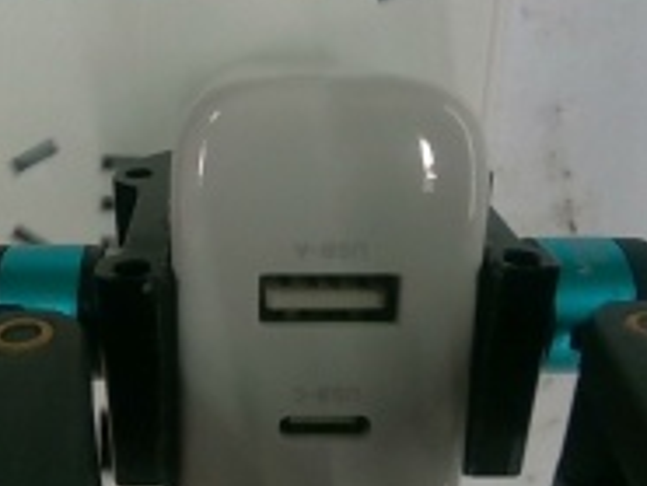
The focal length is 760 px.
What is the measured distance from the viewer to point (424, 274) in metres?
0.088

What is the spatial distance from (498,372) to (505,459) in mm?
13

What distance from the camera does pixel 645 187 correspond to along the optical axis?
0.515 feet

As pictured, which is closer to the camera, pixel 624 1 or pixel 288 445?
pixel 288 445

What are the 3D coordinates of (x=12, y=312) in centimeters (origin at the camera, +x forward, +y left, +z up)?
(7.7, 3.3, -0.7)

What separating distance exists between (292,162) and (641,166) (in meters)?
0.097

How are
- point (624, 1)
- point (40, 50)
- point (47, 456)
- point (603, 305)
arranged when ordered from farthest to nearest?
point (624, 1) > point (40, 50) > point (603, 305) > point (47, 456)

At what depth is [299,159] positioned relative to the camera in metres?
0.084

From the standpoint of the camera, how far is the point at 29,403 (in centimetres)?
6.3

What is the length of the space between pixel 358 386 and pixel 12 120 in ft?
0.217

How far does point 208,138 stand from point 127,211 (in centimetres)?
3.6

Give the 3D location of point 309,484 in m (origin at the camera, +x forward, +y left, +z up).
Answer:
(0.093, 0.002, -0.030)

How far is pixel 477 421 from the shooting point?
0.094 meters

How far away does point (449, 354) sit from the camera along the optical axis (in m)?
0.091

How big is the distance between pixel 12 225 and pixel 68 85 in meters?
0.024

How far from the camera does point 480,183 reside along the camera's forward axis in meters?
0.088

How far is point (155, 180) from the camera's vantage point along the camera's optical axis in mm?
113

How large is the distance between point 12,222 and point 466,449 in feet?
0.246

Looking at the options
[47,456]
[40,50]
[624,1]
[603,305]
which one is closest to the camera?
[47,456]

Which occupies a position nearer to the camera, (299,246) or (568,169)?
(299,246)

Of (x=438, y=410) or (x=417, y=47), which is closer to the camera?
(x=438, y=410)

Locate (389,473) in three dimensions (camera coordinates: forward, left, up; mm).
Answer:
(94, -8, -28)

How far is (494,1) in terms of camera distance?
0.382 ft
